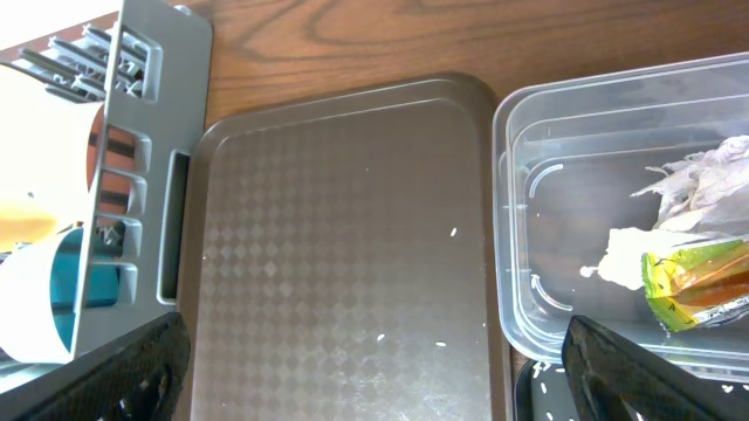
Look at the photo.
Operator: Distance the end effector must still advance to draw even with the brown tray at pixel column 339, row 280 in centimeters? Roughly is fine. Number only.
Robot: 19
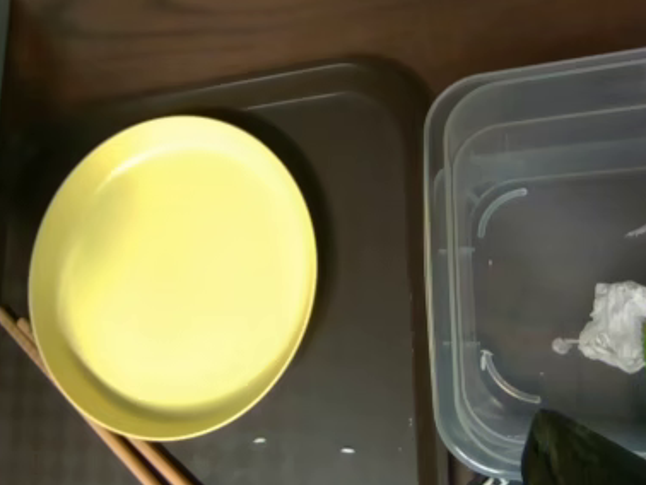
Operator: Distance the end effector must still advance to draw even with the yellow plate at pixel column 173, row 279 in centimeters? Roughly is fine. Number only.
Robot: 22
